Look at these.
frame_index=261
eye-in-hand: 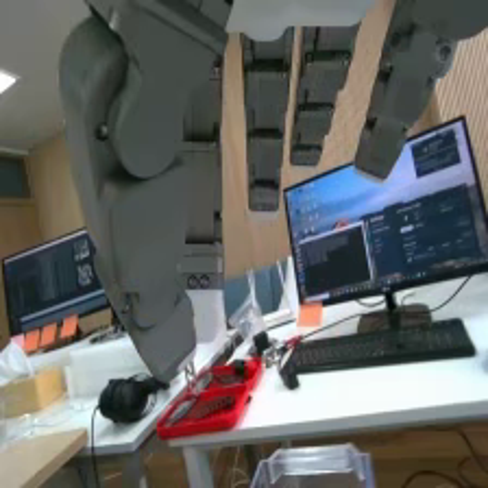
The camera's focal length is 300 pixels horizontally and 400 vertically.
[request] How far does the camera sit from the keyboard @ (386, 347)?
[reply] 73 cm
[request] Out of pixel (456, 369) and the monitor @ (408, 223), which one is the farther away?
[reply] the monitor @ (408, 223)
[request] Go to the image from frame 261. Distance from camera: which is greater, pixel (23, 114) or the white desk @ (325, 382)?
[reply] pixel (23, 114)
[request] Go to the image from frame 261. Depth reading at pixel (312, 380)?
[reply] 74 cm
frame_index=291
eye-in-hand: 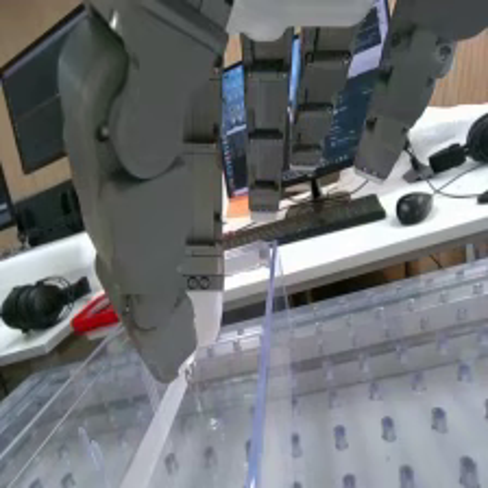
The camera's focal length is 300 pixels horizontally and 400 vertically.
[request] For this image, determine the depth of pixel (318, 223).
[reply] 73 cm
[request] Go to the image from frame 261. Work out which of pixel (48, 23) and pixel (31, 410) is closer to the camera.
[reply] pixel (31, 410)
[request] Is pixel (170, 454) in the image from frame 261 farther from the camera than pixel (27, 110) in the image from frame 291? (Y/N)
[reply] Y
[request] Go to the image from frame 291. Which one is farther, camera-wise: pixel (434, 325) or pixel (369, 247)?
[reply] pixel (369, 247)
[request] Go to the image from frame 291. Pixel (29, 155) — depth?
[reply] 121 cm
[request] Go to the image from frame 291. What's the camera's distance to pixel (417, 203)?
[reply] 59 cm
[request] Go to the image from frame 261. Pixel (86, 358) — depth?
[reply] 113 cm
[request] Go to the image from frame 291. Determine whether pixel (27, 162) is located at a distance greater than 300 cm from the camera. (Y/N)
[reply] N
